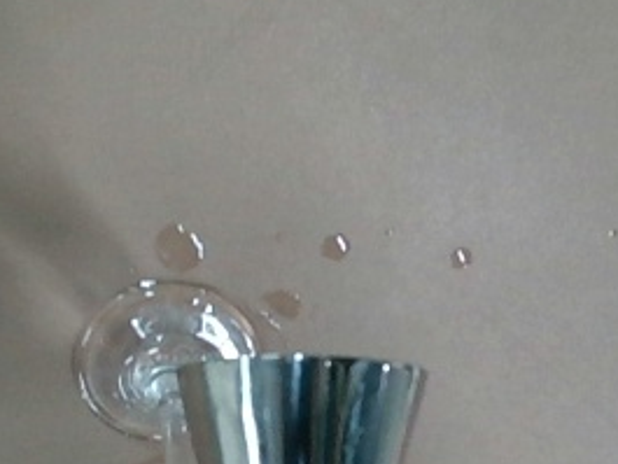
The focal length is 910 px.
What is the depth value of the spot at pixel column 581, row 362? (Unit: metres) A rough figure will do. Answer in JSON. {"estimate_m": 0.38}
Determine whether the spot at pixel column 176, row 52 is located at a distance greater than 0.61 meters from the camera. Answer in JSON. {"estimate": false}
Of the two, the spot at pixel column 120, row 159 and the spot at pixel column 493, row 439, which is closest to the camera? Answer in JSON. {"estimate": "spot at pixel column 120, row 159"}
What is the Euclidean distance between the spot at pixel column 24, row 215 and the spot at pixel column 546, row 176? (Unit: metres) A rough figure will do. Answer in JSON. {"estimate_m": 0.19}
